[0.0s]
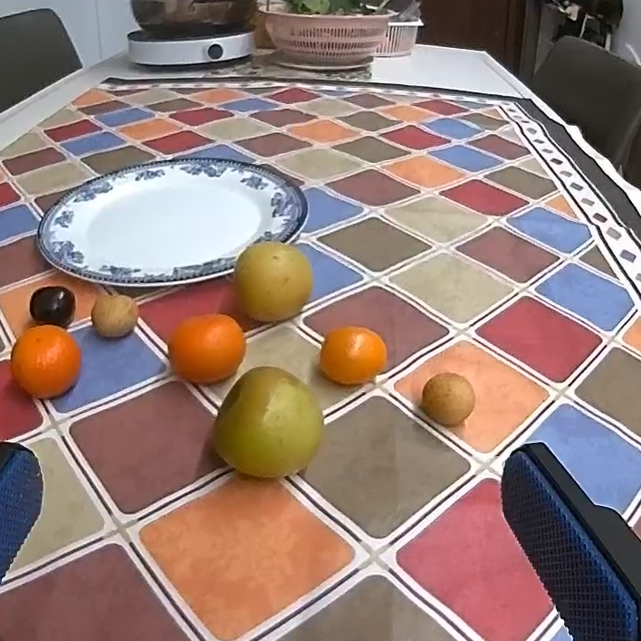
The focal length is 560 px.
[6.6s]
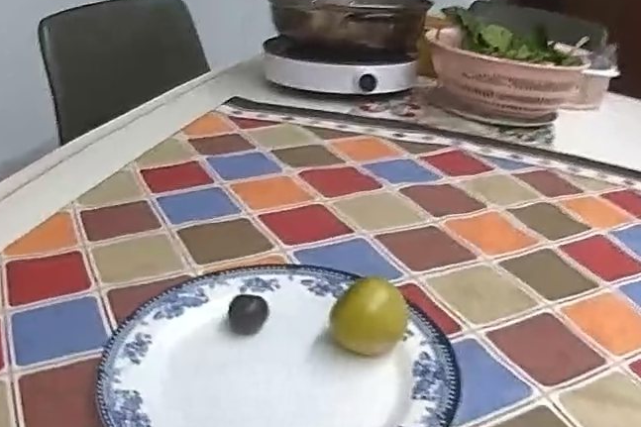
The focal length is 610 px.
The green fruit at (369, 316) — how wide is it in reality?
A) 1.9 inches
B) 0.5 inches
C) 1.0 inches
A
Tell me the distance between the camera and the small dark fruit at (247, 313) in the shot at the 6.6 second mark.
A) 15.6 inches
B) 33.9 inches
A
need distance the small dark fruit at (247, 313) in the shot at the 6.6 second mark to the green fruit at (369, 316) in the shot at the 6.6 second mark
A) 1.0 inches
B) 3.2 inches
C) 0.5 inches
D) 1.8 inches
B
